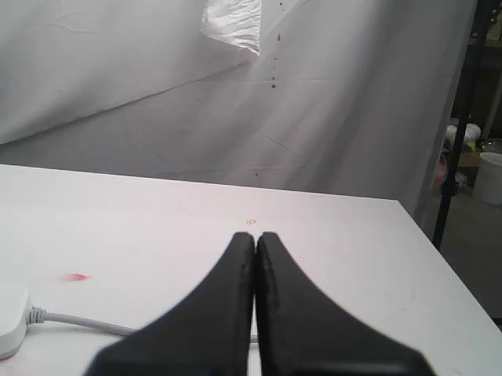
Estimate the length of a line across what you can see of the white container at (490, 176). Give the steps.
True size ≈ 32.9 cm
Edge pixels: (487, 152), (487, 203)
Apparent size = 203 − 152 = 51 px
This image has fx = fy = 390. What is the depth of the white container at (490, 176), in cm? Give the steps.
Depth = focal length × true size / apparent size = 390 × 32.9 / 51 = 251.6 cm
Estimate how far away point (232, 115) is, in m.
1.017
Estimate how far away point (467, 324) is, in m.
0.427
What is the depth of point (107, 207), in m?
0.595
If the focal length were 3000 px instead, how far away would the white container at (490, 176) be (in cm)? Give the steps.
Depth = focal length × true size / apparent size = 3000 × 32.9 / 51 = 1935.3 cm
